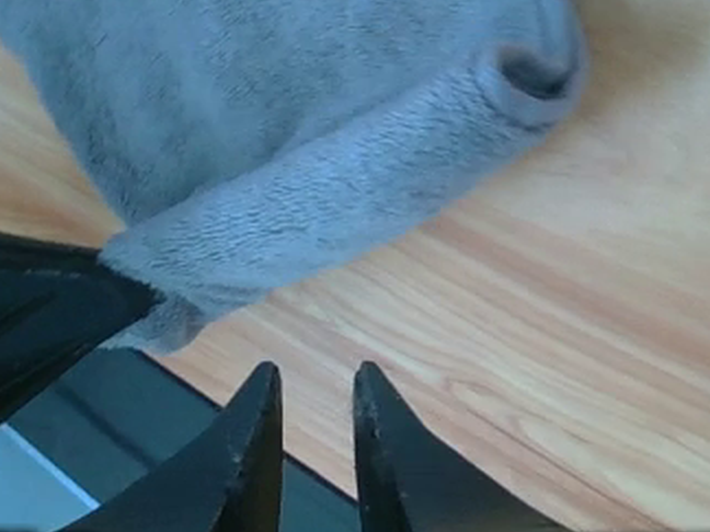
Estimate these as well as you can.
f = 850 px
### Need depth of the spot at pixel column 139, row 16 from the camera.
0.294 m

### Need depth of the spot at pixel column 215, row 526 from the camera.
0.077 m

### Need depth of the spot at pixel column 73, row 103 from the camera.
0.330 m

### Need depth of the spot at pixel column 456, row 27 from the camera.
0.220 m

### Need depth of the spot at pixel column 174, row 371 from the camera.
0.374 m

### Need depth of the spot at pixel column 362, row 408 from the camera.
0.122 m

